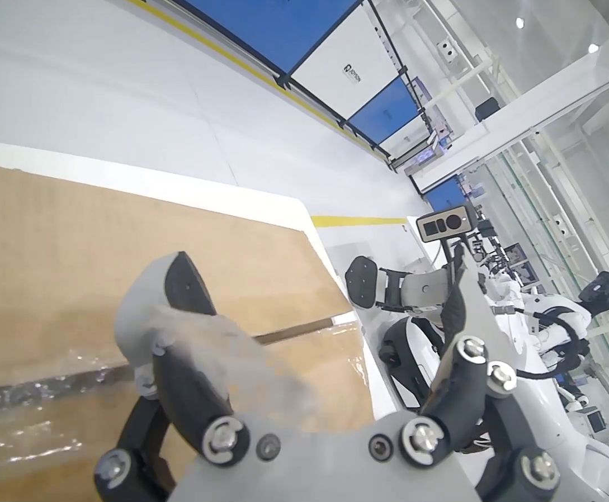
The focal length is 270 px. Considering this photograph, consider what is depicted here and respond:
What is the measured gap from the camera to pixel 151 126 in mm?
1319

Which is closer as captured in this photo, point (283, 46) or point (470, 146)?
point (283, 46)

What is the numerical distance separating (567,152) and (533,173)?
968 millimetres

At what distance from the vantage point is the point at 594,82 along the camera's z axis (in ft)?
15.949

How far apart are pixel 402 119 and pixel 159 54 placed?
4.233 m

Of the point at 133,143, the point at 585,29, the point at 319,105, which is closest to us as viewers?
the point at 133,143

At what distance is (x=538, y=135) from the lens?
6833 millimetres

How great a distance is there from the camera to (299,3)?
7.113ft

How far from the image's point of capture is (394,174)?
5807mm

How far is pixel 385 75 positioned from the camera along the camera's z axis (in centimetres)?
342.2

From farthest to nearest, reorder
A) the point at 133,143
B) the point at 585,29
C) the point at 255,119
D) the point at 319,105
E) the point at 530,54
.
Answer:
the point at 530,54 > the point at 585,29 > the point at 319,105 > the point at 255,119 > the point at 133,143

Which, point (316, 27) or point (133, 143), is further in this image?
point (316, 27)

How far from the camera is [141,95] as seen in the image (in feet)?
4.434

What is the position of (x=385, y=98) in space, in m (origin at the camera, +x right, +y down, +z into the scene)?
(1.194, -2.269, 3.885)

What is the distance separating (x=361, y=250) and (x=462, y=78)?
6.900 meters

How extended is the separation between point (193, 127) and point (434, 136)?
222.53 inches

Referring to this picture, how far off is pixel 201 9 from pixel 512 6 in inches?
344.63

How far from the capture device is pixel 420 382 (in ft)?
5.249

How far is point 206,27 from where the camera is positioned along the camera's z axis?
6.887 feet

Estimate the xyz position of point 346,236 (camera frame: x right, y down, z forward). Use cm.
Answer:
(38.7, -13.0, 242.8)

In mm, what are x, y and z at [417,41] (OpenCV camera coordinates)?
(2864, -5403, 6549)

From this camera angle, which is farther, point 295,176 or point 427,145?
point 427,145

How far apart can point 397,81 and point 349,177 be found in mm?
1653
